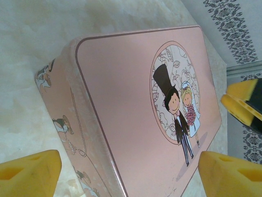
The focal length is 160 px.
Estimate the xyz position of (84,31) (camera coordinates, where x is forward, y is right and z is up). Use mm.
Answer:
(203, -56, 86)

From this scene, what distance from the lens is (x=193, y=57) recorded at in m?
0.23

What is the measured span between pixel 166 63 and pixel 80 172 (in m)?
0.15

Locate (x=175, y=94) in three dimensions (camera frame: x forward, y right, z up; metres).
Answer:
(0.182, 0.053, 0.006)

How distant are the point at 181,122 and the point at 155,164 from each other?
0.06 metres

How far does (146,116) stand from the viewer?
144 mm

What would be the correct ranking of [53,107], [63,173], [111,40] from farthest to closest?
[63,173] → [53,107] → [111,40]

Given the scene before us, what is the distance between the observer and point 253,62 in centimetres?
65.9

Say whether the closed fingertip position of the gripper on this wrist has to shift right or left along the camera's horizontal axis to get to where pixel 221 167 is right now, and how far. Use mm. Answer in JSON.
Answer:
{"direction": "right", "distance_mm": 42}

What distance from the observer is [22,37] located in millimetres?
155

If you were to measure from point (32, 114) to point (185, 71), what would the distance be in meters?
0.18

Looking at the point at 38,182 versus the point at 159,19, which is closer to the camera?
the point at 38,182

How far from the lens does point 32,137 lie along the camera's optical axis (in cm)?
15.4

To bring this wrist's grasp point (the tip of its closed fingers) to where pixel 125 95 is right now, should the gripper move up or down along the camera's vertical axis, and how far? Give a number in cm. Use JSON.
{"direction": "up", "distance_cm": 3.7}

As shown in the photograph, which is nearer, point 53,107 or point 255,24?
point 53,107

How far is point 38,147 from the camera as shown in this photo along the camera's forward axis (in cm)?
15.7

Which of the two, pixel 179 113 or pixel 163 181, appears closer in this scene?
pixel 163 181

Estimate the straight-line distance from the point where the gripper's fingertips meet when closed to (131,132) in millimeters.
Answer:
36

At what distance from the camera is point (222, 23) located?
49.1 cm

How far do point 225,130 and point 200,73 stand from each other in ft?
1.52

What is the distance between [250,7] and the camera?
43.1cm

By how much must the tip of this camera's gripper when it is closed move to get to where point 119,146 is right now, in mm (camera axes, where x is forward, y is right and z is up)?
(25, -7, 0)

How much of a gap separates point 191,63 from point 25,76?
0.652ft

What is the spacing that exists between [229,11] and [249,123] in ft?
1.15

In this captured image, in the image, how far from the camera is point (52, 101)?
5.78 inches

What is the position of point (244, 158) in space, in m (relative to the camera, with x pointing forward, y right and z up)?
(0.611, 0.446, -0.225)

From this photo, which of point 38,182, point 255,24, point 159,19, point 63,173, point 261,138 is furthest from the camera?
point 261,138
